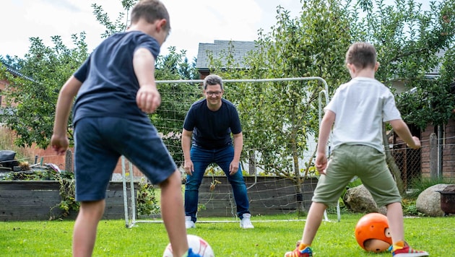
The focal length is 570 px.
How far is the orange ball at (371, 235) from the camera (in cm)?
433.2
